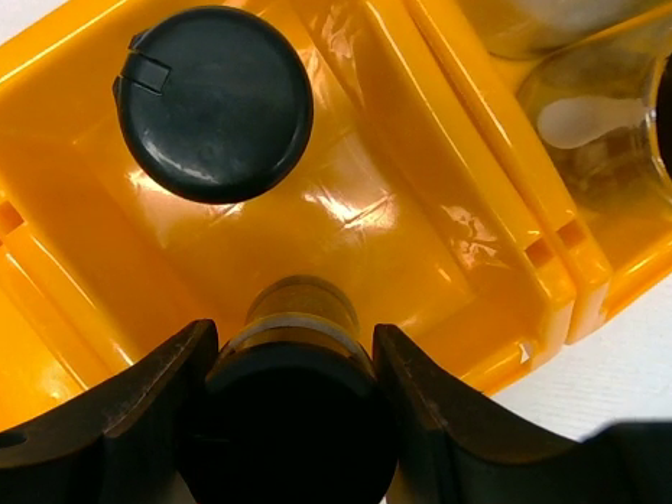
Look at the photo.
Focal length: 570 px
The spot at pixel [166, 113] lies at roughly 11.7 centimeters from the camera.
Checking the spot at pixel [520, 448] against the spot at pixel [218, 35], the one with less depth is the spot at pixel [520, 448].
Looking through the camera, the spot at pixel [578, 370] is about 25.3 centimeters away.
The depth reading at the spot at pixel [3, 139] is 15.2 centimeters.
